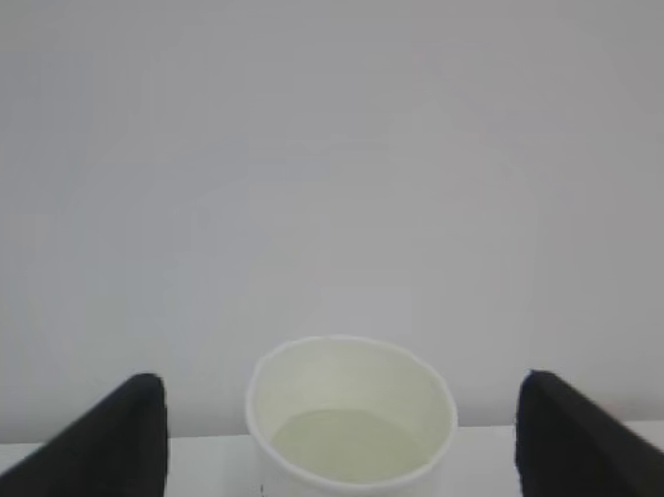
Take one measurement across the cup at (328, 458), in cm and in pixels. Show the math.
Physical size ~ 6.8 cm
Endpoints: (258, 458), (447, 458)
Apparent size = 447 - 258 = 189 px
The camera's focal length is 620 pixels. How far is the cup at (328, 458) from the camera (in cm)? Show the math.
Depth = focal length * physical size / apparent size = 620 * 6.8 / 189 = 22.3 cm
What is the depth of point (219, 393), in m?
0.410
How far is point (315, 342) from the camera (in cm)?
27.8
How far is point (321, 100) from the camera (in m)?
0.314
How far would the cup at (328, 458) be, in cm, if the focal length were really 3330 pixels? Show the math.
Depth = focal length * physical size / apparent size = 3330 * 6.8 / 189 = 119.8 cm
